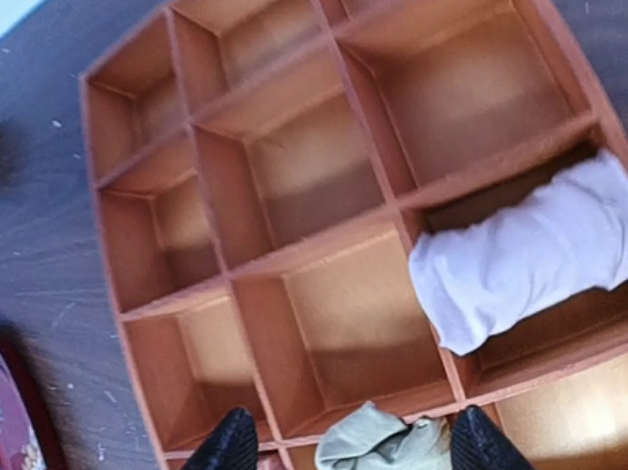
How far is it from the fingertips to the greenish cloth located at <371, 451>?
A: 50 mm
B: 88 mm
C: 28 mm
D: 16 mm
=> B
If I want the fingers aimed exactly at the white cloth located at <574, 239>, how do I shift them without going forward?
A: right 79 mm, then up 9 mm
B: left 79 mm, then up 9 mm
=> A
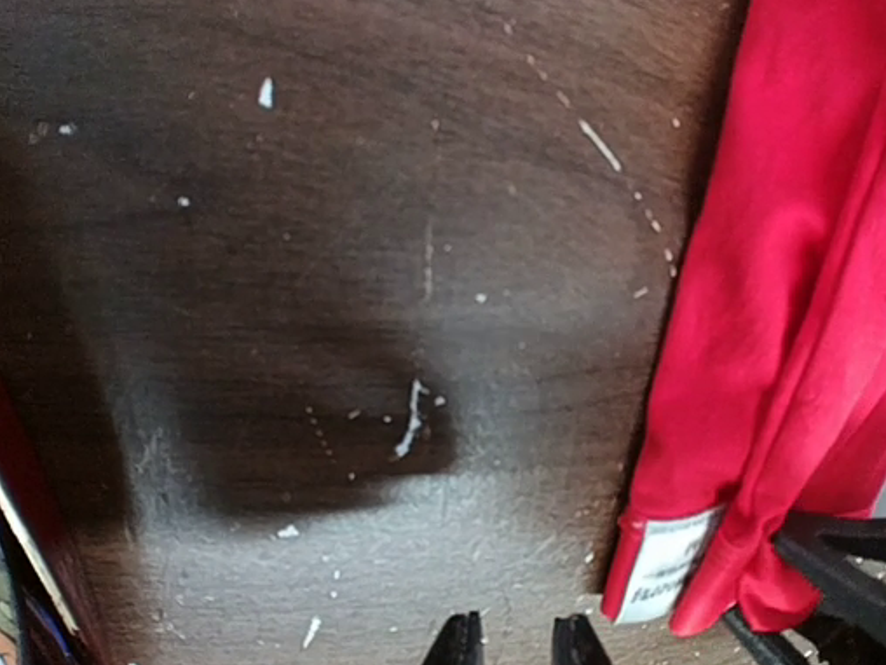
How far is it from the fingertips to the white label located at <675, 543>?
A: 53 mm
B: 18 mm
C: 92 mm
D: 31 mm
=> A
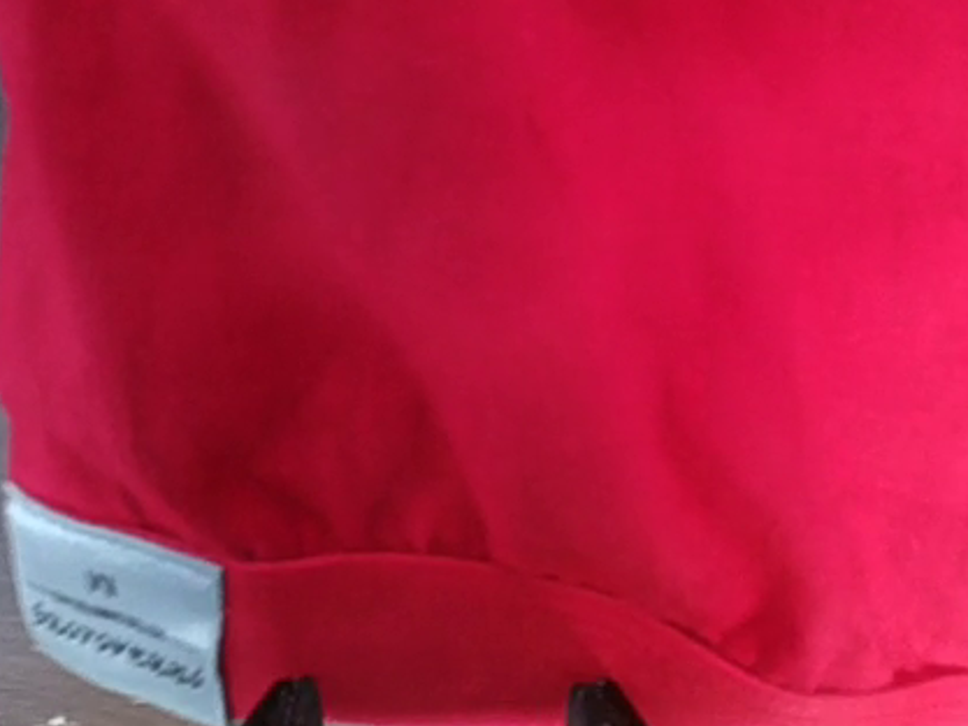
How far is it from the fingertips to the grey sewn label?
A: 43 mm
B: 20 mm
C: 10 mm
=> A
